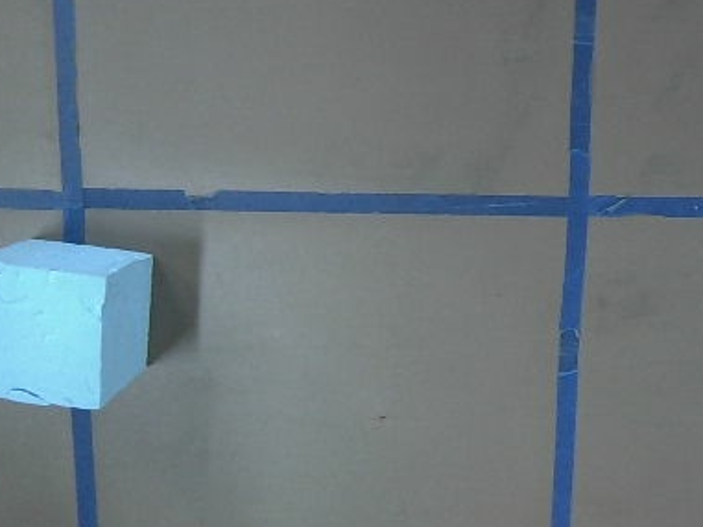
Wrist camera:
So how far away from us is the surface at [296, 433] in this picture?
a) 90.3 cm
b) 185.2 cm
c) 44.1 cm
d) 21.5 cm
c)
Length of the straight line joining the surface at [296, 433] and the surface at [45, 503]?
a) 13.7 cm
b) 6.7 cm
a)
How far away does the surface at [45, 503] sit from the point where this was shot?
a) 46.3 cm
b) 213.0 cm
c) 99.3 cm
a)
distance camera the surface at [227, 279]
a) 88.3 cm
b) 21.0 cm
c) 181.1 cm
d) 43.1 cm
d)
Give the depth of the surface at [17, 467] relative to the camera.
a) 46.1 cm
b) 22.8 cm
c) 11.3 cm
d) 93.2 cm
a)
In this picture, how far from the camera is the surface at [216, 518]?
a) 64.7 cm
b) 31.8 cm
c) 92.2 cm
d) 45.4 cm
d)
i need the depth for the surface at [15, 129]
a) 43.0 cm
b) 74.9 cm
a)
Depth estimate for the surface at [297, 54], please.
a) 40.7 cm
b) 142.0 cm
c) 76.1 cm
d) 21.8 cm
a)
